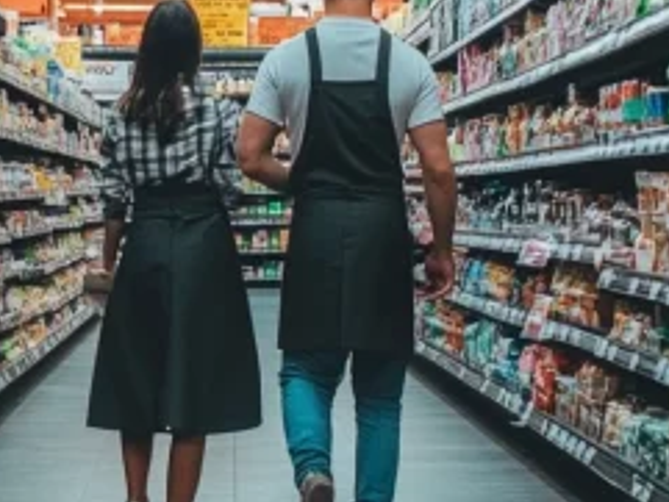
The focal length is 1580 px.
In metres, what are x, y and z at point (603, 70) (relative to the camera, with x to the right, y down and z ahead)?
(1.02, -0.69, 6.04)

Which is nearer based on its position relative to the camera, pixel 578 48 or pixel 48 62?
pixel 578 48

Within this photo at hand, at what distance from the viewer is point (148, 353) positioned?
4.47 m

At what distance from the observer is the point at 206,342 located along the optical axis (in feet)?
14.5

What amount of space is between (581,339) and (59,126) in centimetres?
677

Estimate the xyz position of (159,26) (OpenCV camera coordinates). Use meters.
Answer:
(-0.50, -0.64, 4.45)

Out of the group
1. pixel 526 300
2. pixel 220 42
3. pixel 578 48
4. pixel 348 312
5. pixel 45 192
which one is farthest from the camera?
pixel 220 42

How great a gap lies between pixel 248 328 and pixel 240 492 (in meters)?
1.16

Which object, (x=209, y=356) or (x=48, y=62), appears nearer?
(x=209, y=356)

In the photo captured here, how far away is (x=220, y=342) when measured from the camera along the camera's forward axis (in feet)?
14.5

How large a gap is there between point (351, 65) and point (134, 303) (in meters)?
0.91

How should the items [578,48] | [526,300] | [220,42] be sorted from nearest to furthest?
1. [578,48]
2. [526,300]
3. [220,42]

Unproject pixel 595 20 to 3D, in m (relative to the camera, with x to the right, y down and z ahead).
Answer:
(0.88, -0.78, 5.38)

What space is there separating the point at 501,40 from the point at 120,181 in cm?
371

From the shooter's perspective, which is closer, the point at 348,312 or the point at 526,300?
the point at 348,312

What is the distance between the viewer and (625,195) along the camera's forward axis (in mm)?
5969

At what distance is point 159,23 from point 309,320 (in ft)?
3.17

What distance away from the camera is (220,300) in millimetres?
4437

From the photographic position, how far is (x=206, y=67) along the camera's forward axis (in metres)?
18.3

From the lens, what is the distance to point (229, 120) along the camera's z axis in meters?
4.50

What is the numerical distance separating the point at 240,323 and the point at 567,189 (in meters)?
2.18

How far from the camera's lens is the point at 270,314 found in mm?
14533

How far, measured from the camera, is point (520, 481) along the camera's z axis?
5.75 m
